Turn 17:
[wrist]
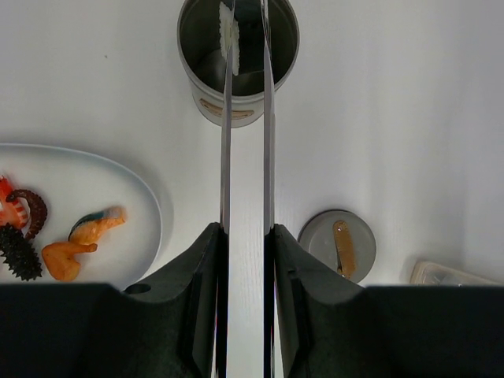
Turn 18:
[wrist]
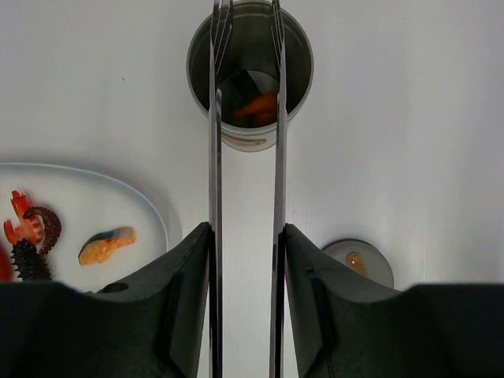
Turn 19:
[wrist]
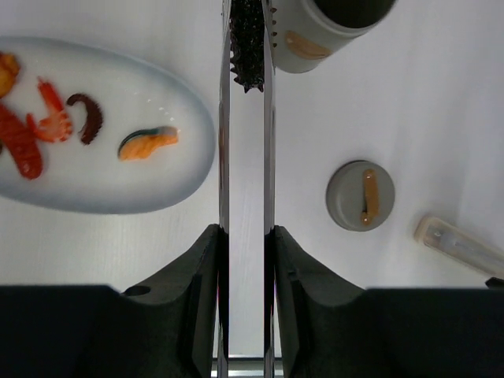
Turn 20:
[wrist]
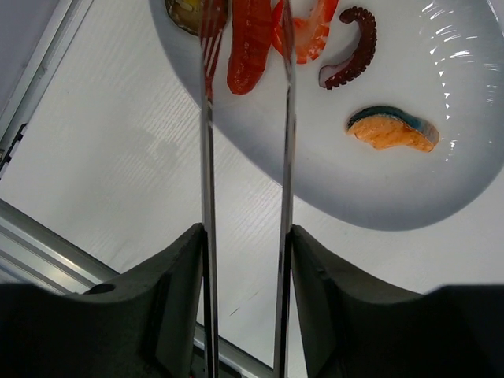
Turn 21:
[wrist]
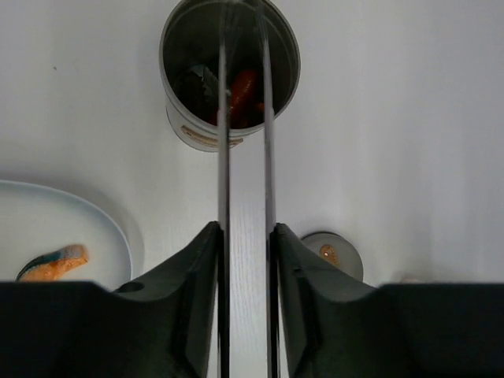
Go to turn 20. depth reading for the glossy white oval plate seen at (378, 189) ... 281 millimetres
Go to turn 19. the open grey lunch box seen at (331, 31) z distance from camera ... 290 millimetres
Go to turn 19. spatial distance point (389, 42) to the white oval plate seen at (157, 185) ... 402 millimetres
